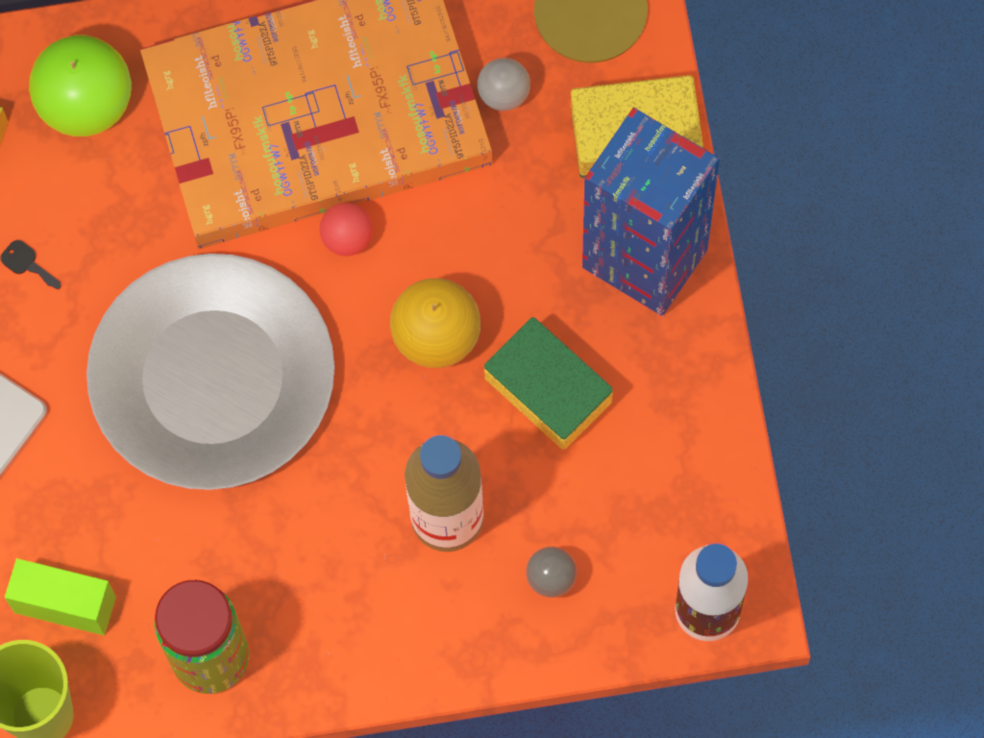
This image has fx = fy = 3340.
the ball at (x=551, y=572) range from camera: 2.56m
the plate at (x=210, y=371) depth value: 2.66m
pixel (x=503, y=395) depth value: 2.65m
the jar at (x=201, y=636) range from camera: 2.46m
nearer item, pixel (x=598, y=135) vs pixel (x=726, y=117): Pixel (x=598, y=135)
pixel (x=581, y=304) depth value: 2.67m
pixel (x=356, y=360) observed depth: 2.66m
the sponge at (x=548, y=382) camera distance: 2.62m
